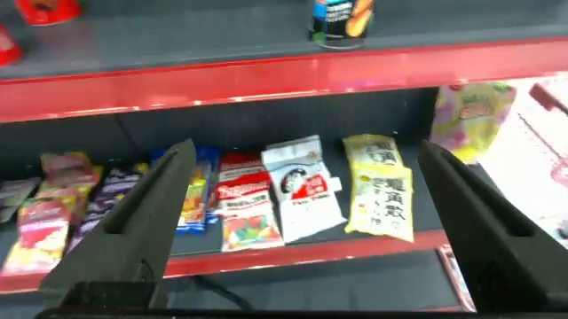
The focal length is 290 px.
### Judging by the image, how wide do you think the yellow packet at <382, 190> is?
12.6 cm, roughly.

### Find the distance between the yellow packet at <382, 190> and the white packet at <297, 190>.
About 18.9 cm apart.

